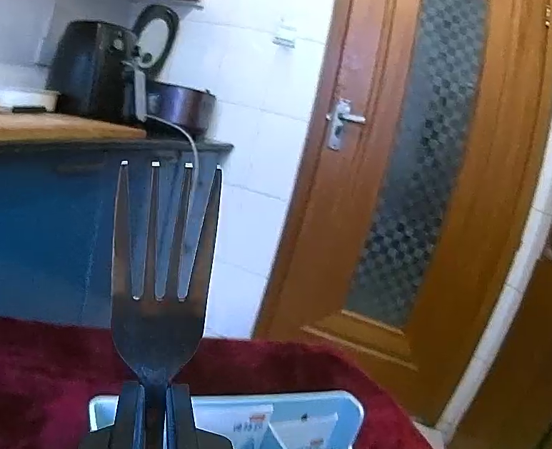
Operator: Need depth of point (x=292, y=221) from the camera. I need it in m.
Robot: 1.59 metres
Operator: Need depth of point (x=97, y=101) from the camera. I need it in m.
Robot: 1.07 metres
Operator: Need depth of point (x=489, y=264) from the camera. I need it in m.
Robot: 1.49 metres
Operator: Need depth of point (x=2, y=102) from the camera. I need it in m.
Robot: 0.84 metres
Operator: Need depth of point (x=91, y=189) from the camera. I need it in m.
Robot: 0.84 metres
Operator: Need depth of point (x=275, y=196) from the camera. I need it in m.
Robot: 1.61 metres
